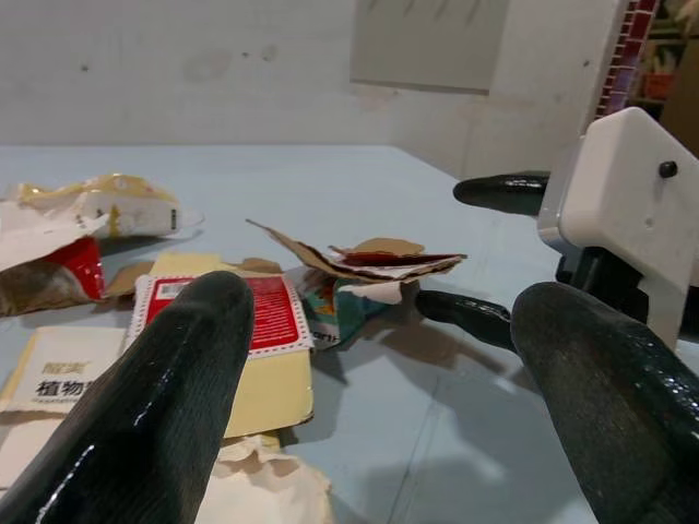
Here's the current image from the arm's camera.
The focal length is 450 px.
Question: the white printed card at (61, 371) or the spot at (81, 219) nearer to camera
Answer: white printed card at (61, 371)

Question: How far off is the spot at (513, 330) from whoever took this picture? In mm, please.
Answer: 105

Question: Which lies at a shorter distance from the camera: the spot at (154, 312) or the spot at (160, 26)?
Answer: spot at (154, 312)

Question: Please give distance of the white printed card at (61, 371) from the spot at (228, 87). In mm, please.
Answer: 740

